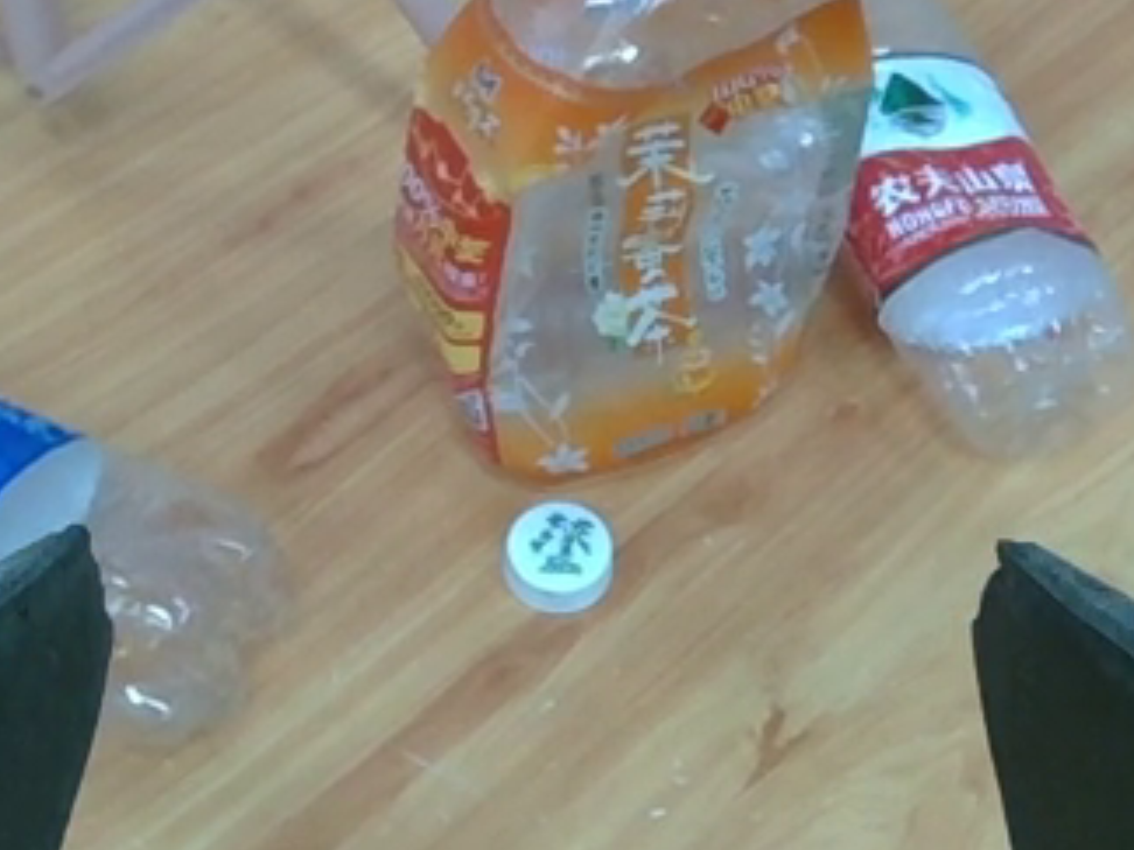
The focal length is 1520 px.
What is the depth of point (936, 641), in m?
0.415
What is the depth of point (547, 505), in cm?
42.2
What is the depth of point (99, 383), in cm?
45.9
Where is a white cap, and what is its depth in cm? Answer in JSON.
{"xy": [554, 536], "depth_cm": 41.8}
